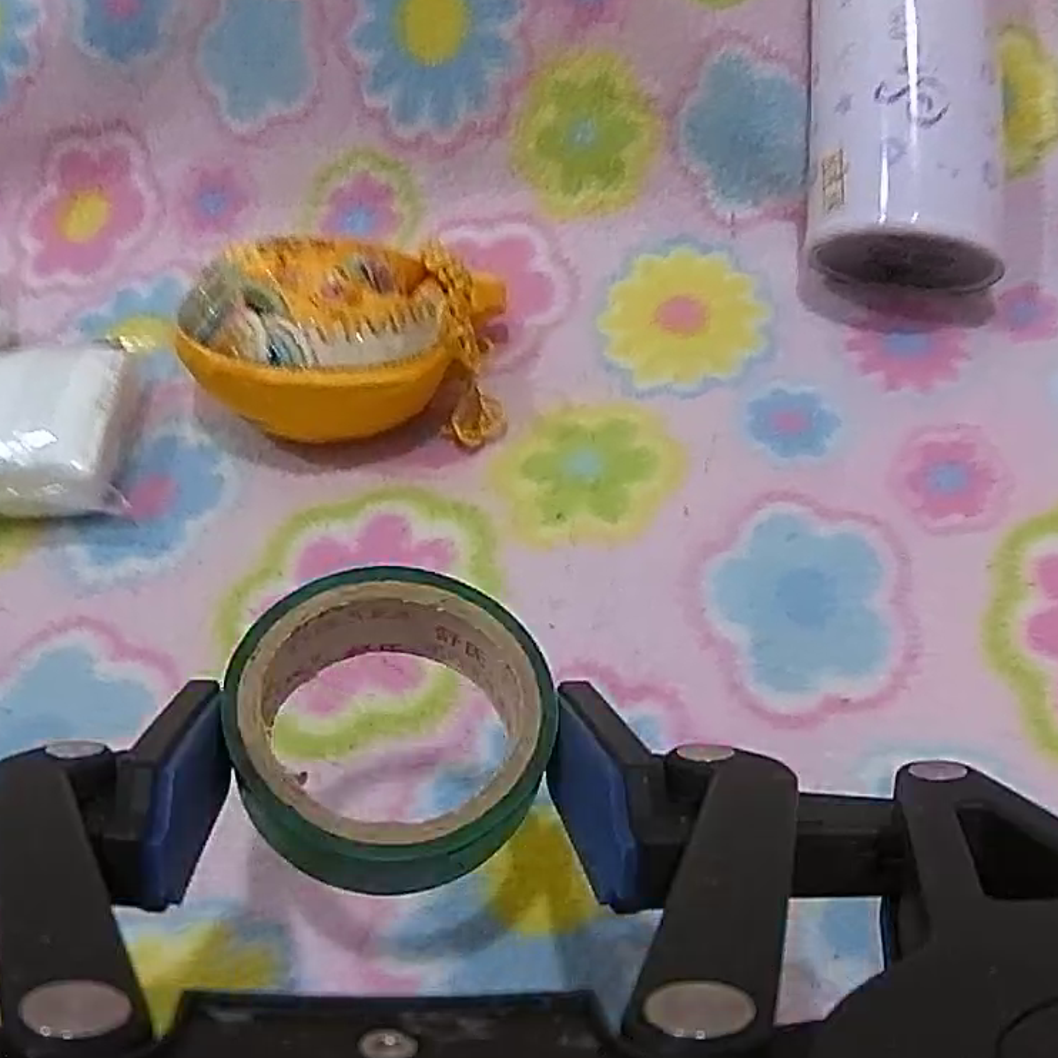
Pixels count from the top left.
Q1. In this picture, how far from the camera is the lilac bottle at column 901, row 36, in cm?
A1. 28.1 cm

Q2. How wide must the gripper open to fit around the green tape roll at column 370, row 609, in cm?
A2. 4.0 cm

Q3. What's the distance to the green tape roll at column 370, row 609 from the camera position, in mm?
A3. 149 mm

